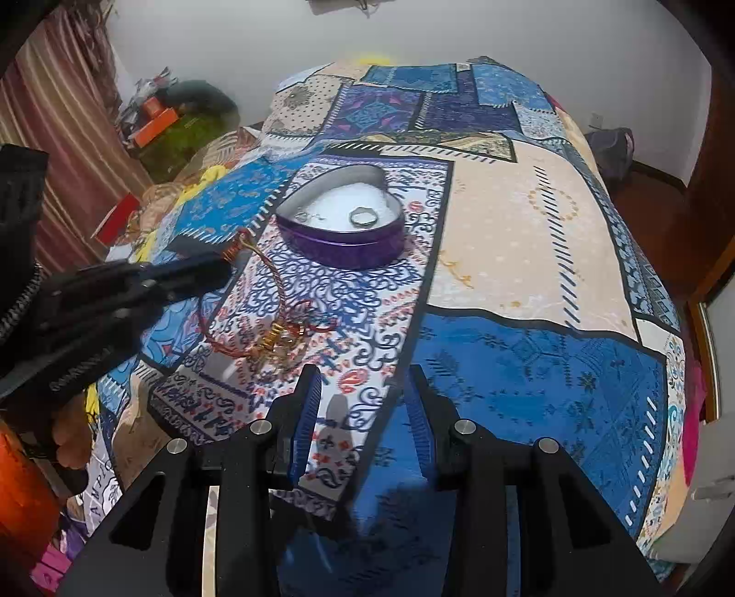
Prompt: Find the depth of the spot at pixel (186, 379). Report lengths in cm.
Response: The camera is 17.7 cm from the spot at pixel (186, 379).

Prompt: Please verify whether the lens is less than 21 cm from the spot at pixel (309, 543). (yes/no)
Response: yes

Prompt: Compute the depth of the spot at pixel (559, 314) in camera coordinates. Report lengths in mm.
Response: It's 148 mm away.

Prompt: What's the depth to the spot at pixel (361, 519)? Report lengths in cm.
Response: Depth: 8.9 cm.

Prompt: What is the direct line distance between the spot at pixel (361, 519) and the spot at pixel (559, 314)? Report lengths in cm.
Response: My estimate is 16.0 cm.

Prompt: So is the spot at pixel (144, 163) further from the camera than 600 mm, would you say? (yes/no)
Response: yes

